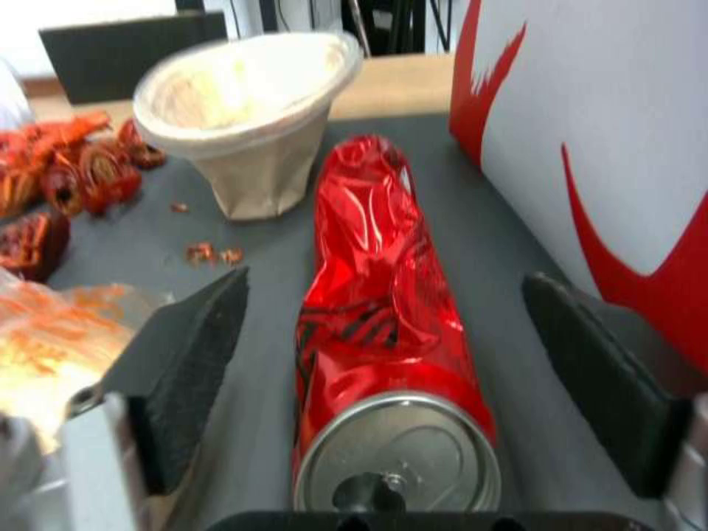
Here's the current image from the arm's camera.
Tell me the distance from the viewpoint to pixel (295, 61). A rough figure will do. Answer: 32 centimeters, roughly.
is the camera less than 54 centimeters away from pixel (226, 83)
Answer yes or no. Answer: yes
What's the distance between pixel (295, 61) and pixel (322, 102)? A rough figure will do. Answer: Best guess: 13 centimeters.
